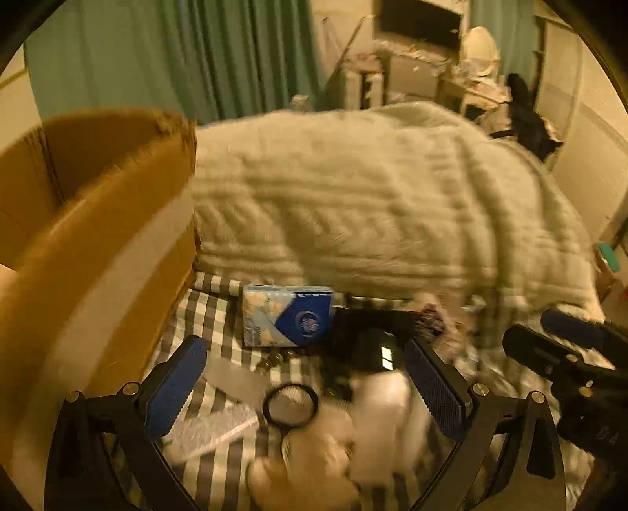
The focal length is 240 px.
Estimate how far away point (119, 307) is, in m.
0.094
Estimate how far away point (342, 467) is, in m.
0.119
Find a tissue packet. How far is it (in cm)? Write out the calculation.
Pixel: (289, 316)
Edge pixels: (243, 315), (329, 317)
Size in pixels = √((329 − 243)² + (317 − 315)²) = 86 px
Real size ≈ 6.4 cm
Depth = focal length × real size / size in pixels = 240 × 6.4 / 86 = 17.9 cm
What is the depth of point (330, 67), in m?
1.367
